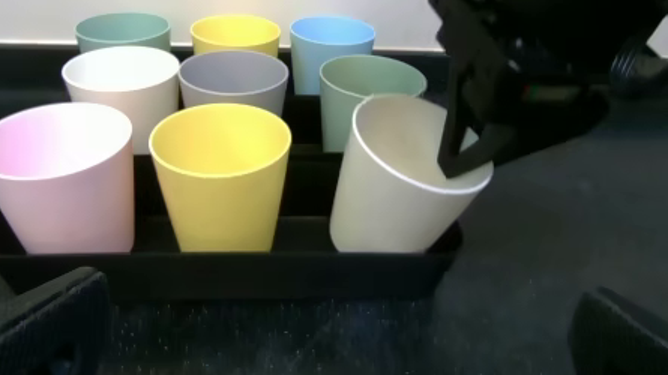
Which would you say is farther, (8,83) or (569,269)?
(8,83)

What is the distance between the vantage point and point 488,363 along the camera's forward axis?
26.1 centimetres

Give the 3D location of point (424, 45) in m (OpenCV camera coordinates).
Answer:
(0.092, -0.146, 0.494)

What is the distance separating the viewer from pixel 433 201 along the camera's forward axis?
0.779ft

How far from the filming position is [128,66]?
0.341m

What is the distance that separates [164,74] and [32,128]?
106mm

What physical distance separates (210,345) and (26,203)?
11.4cm

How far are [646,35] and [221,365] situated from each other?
0.762 ft

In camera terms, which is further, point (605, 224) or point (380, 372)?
point (605, 224)

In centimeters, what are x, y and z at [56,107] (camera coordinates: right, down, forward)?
(-15.6, -4.5, 26.3)

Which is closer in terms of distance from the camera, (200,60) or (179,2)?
(200,60)

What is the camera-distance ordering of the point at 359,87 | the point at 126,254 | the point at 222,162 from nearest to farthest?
1. the point at 126,254
2. the point at 222,162
3. the point at 359,87

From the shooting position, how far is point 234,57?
340 millimetres

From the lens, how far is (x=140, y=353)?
0.247 m

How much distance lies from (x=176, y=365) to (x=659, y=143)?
0.482 metres

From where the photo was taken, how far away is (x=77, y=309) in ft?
0.282

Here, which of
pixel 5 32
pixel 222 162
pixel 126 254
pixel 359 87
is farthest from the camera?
pixel 5 32

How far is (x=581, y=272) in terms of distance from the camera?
32.5 centimetres

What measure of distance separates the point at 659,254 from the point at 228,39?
362 millimetres

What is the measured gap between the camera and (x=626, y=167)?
44.1cm

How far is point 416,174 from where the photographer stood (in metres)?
0.285

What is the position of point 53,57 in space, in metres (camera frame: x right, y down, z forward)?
(-0.271, -0.125, 0.449)

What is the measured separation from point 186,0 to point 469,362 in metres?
0.372
